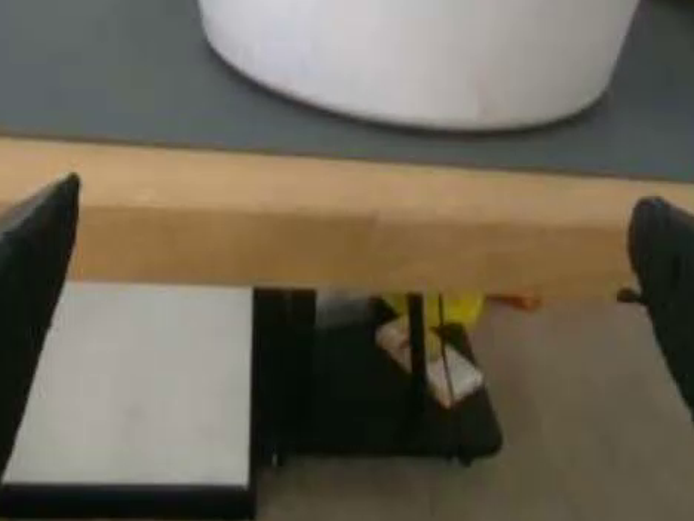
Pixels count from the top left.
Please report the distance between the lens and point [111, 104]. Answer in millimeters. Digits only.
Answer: 284
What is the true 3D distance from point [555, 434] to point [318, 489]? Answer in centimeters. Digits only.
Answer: 48.5
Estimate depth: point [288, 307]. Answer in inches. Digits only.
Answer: 53.8
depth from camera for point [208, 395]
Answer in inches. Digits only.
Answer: 43.2
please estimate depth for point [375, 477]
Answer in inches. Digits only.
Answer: 50.8
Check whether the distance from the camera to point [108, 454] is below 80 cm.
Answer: no
